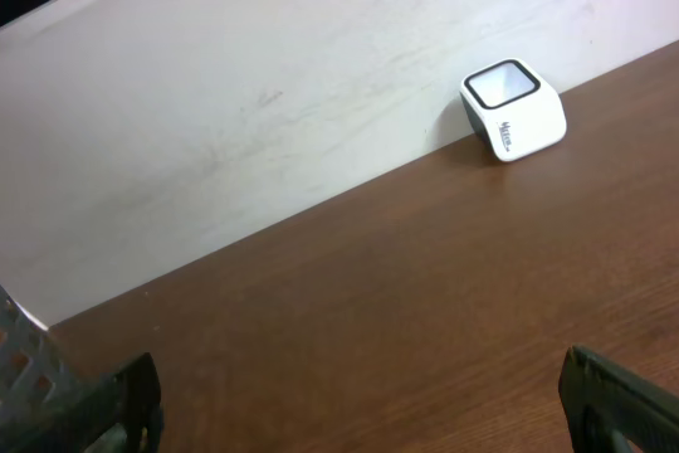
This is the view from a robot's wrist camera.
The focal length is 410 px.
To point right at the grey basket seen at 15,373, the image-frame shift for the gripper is down.
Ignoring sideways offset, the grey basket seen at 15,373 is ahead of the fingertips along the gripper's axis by 105 millimeters.
